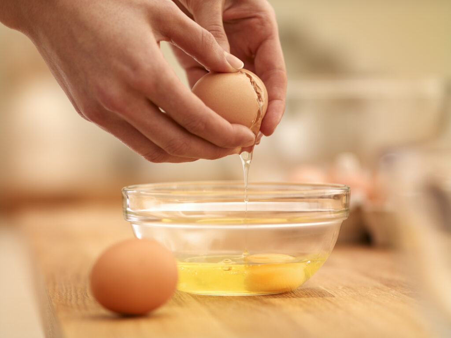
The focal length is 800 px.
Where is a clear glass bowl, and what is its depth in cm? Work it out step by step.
Position in the image: (239, 231)
Opposite edges: (126, 219), (337, 235)
Span in pixels = sqrt((337 - 126)^2 + (235 - 219)^2) = 212 px
Actual span: about 13.0 cm
Depth = focal length * actual span / span in pixels = 800 * 13.0 / 212 = 49.1 cm
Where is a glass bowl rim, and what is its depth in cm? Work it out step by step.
Position in the image: (237, 191)
Opposite edges: (121, 189), (349, 188)
Span in pixels = sqrt((349 - 121)^2 + (189 - 188)^2) = 228 px
Actual span: about 15.6 cm
Depth = focal length * actual span / span in pixels = 800 * 15.6 / 228 = 54.7 cm
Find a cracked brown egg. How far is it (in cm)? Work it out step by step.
Position in the image: (235, 96)
Opposite edges: (199, 80), (265, 111)
Span in pixels = sqrt((265 - 199)^2 + (111 - 80)^2) = 73 px
Actual span: about 4.5 cm
Depth = focal length * actual span / span in pixels = 800 * 4.5 / 73 = 49.3 cm
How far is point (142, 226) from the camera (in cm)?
49.4
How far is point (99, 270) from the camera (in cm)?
43.4
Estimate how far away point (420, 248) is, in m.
0.47
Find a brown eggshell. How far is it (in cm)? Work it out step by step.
Position in the image: (134, 276)
Opposite edges: (91, 289), (175, 264)
Span in pixels = sqrt((175 - 91)^2 + (289 - 264)^2) = 88 px
Actual span: about 4.7 cm
Depth = focal length * actual span / span in pixels = 800 * 4.7 / 88 = 42.7 cm
